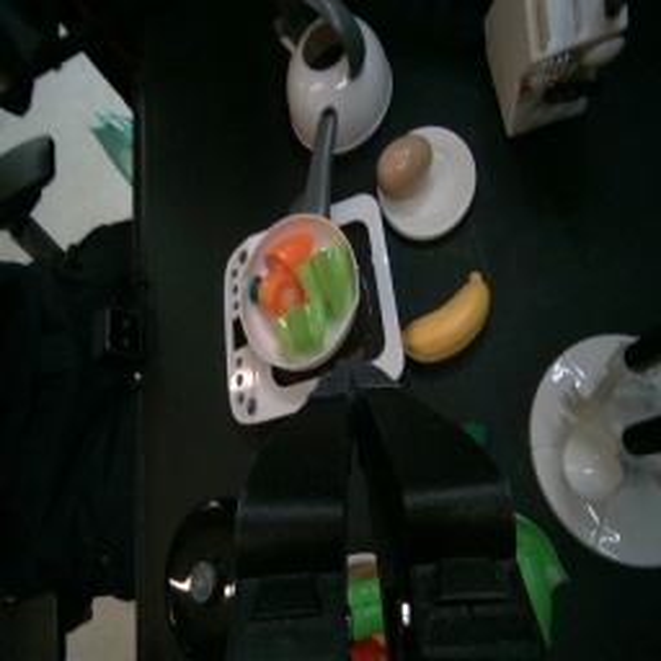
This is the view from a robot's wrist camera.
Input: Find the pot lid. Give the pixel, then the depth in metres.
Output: (200, 574), 0.376 m
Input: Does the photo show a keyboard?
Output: no
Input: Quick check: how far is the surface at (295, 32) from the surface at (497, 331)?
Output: The distance is about 0.358 m.
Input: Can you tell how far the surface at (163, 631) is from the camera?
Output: Roughly 0.404 m from the viewpoint.
